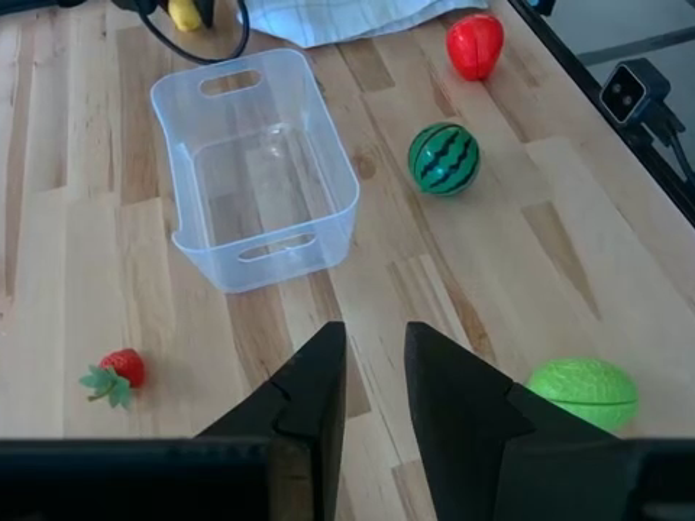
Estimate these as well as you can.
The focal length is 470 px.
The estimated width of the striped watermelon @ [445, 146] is 59 mm.
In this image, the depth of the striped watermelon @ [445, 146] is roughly 394 mm.
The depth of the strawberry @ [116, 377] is 332 mm.
